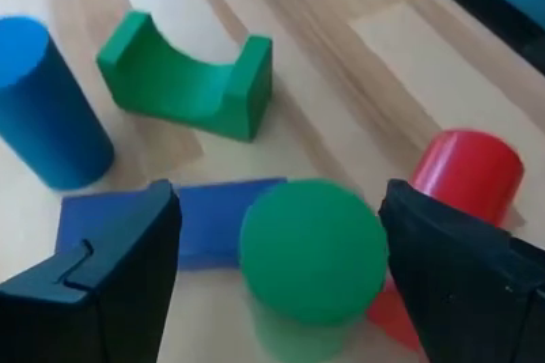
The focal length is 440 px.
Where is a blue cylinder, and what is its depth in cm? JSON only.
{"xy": [6, 68], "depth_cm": 11.8}
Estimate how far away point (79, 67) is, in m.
0.20
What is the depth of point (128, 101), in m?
0.18
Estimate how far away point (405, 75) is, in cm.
18.5
